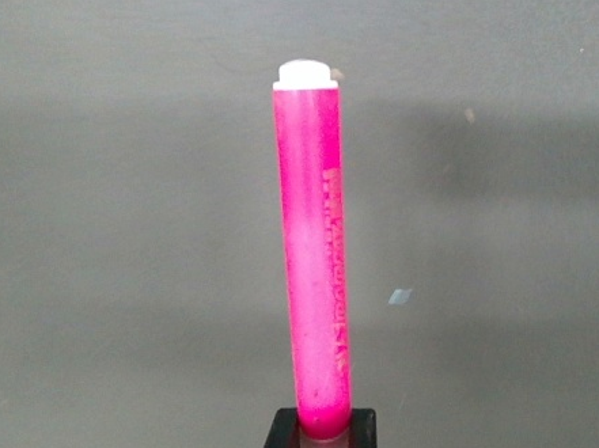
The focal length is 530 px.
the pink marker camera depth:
0.12 metres
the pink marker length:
0.10 metres
